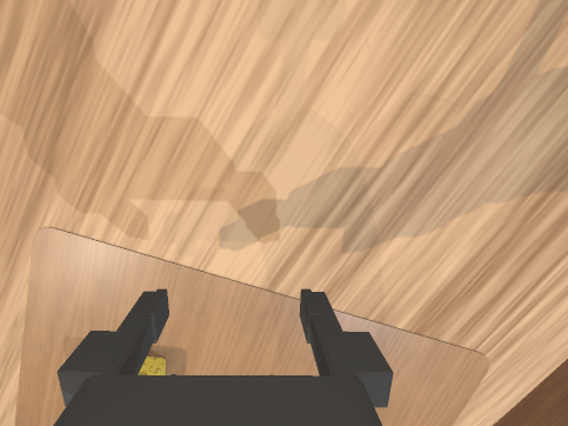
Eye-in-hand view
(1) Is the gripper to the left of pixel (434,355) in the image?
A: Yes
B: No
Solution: A
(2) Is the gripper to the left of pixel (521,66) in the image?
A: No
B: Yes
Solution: B
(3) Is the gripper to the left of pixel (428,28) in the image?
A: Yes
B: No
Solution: A
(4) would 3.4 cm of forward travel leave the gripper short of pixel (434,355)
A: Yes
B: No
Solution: A
